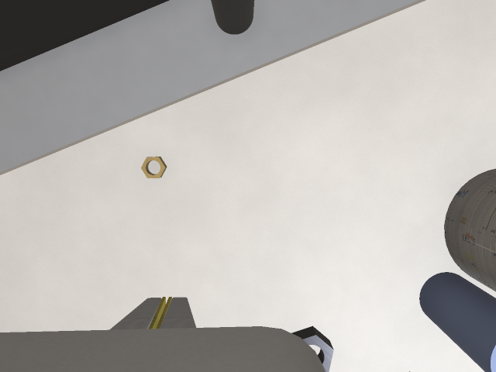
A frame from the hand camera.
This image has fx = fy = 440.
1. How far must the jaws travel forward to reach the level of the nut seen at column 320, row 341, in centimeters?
11.9 centimeters
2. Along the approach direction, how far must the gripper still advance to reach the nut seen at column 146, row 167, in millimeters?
131 millimeters
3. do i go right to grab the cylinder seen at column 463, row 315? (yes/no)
yes
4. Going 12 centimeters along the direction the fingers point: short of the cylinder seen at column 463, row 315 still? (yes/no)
no
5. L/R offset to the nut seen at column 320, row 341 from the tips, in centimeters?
7.4 centimeters right
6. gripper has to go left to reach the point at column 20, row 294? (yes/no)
yes
